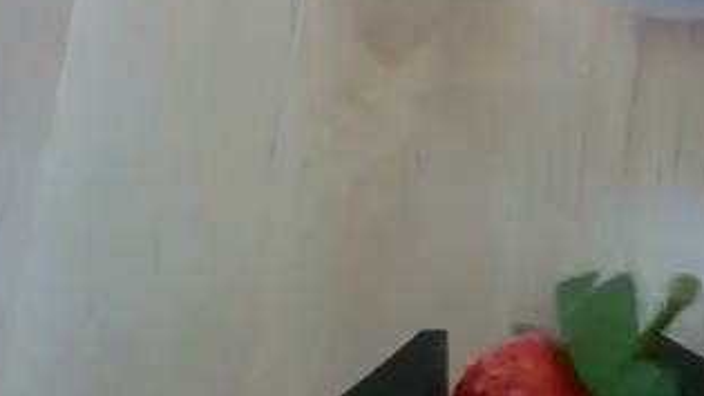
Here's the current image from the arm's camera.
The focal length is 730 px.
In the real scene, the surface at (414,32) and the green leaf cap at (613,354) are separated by 0.068 m, point to point.
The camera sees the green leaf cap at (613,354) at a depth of 0.094 m.
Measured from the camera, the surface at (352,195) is 0.128 m away.
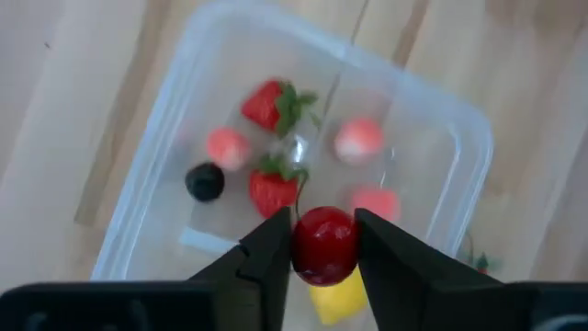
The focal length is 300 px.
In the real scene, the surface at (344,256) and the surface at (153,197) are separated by 0.156 m, point to point.
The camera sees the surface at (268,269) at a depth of 0.062 m.
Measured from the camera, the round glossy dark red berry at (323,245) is 0.089 m away.
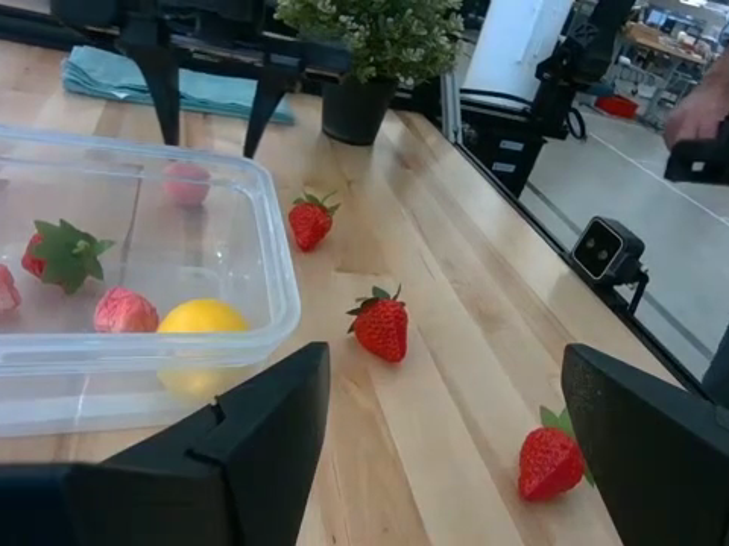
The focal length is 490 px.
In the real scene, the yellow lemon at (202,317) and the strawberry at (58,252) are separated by 0.107 m, point to point.
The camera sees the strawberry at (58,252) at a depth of 0.278 m.
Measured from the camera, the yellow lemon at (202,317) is 0.232 m away.
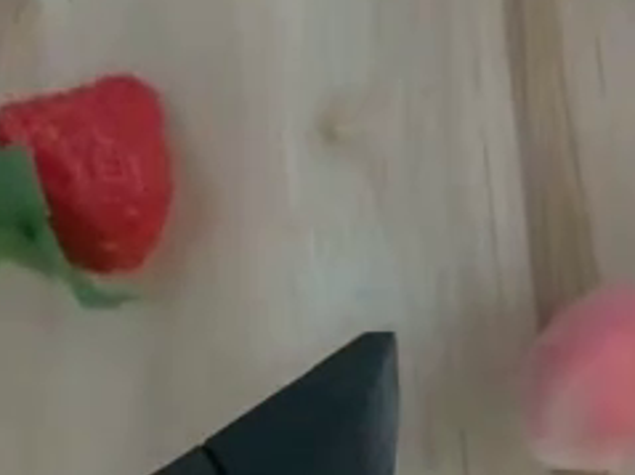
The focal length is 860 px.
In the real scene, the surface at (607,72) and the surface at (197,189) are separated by 0.080 m, point to point.
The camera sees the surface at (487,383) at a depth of 0.156 m.
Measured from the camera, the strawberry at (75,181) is 0.148 m away.
